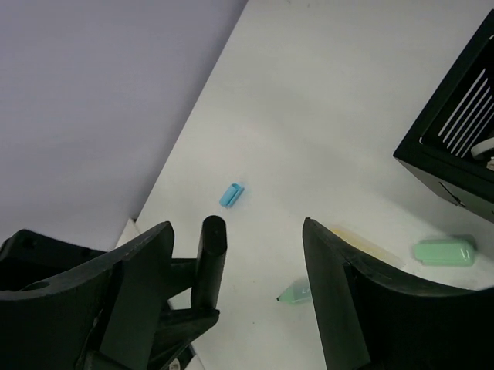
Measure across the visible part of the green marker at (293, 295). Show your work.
Real size ≈ 2.2 cm
Endpoints: (291, 284), (295, 303)
Size in the image = √((295 - 291)² + (303 - 284)²) = 19 px
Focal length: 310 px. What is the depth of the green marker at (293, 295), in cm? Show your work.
Distance = focal length × real size / size in the image = 310 × 2.2 / 19 = 35.9 cm
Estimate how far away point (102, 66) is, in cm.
55.6
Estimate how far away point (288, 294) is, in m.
0.375
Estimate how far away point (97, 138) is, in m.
0.615
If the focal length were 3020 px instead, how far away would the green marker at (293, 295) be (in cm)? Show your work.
Distance = focal length × real size / size in the image = 3020 × 2.2 / 19 = 349.7 cm
